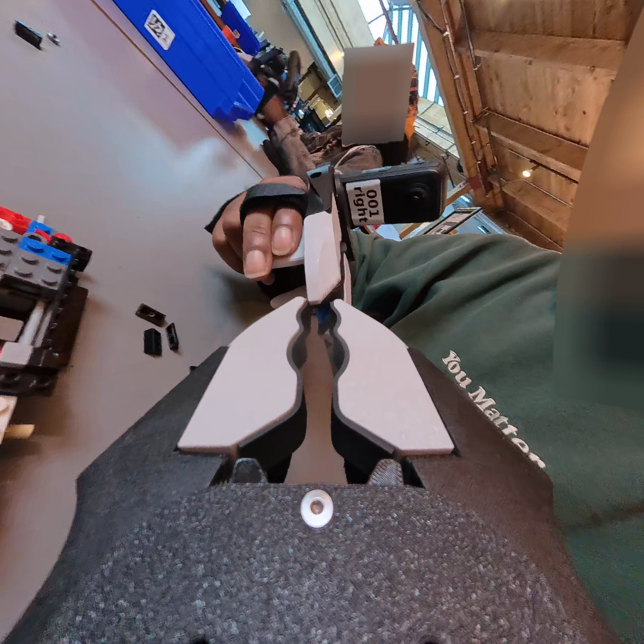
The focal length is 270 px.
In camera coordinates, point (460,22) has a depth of 368 cm.
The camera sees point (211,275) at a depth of 26 cm.
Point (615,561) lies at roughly 17 cm from the camera.
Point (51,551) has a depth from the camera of 9 cm.
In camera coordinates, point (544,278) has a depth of 29 cm.
